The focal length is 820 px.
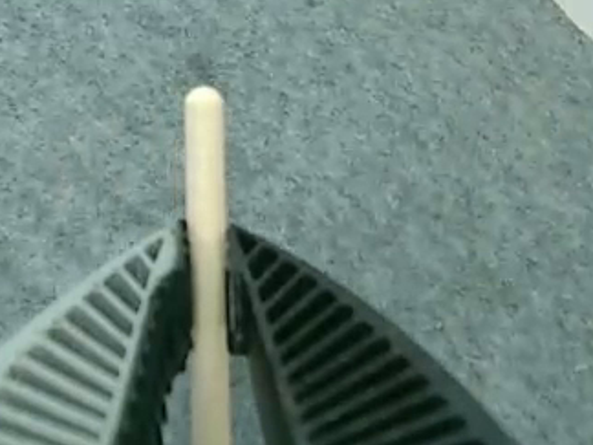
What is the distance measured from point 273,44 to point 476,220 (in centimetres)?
9.4

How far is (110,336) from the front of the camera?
0.104 meters

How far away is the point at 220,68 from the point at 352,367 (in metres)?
0.183

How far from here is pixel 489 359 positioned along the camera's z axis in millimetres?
264

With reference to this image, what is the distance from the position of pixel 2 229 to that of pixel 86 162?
1.24 inches

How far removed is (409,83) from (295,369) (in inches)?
8.71

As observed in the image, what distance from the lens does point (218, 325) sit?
13.2 centimetres

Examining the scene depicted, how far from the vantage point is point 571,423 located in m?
0.268

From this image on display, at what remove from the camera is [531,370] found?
0.271 meters

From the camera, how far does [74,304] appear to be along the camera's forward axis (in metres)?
0.107

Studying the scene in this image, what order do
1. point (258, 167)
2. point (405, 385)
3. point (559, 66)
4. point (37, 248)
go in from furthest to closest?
point (559, 66) > point (258, 167) > point (37, 248) > point (405, 385)

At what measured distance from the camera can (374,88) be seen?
29.8 centimetres

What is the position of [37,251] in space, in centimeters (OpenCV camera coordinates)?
(-6.5, 0.7, 21.0)

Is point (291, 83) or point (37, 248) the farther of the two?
point (291, 83)

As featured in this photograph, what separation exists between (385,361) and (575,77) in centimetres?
29.6

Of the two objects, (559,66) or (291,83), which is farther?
(559,66)

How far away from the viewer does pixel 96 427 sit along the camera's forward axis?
0.091 metres

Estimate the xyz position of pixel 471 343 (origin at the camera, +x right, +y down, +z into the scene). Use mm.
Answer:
(55, 38, 264)

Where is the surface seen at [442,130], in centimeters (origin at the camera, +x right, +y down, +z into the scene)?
(5.4, -3.4, 30.4)

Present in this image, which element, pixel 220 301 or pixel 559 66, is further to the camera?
pixel 559 66

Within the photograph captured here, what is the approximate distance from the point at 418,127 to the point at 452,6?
76mm

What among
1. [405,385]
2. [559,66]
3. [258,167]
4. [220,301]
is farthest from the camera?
[559,66]

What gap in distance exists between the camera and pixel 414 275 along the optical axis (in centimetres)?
26.6
